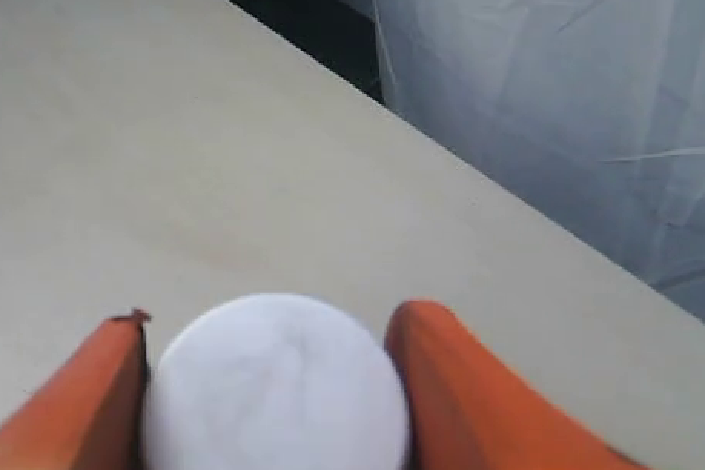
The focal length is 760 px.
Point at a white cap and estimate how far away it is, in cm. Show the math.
Pixel: (277, 413)
Opposite edges: (143, 428), (407, 428)
Size in pixels = 407 − 143 = 264 px
Physical size ≈ 3.3 cm
Depth = focal length × physical size / size in pixels = 760 × 3.3 / 264 = 9.5 cm
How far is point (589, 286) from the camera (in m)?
0.490
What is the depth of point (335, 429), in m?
0.094
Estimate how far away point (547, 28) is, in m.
0.541
